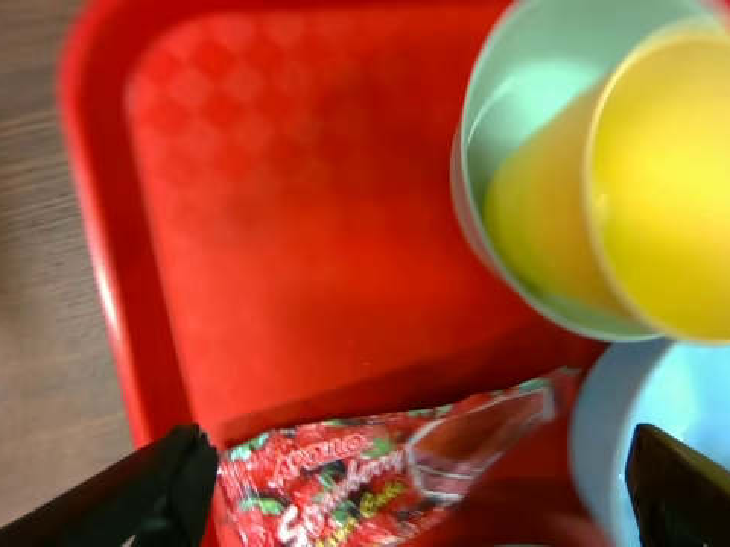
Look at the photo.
How far forward until the jaws are level with the red tray at pixel column 307, row 304?
=> 87 mm
The red tray at pixel column 307, row 304: left or right of the hand?
=> Left
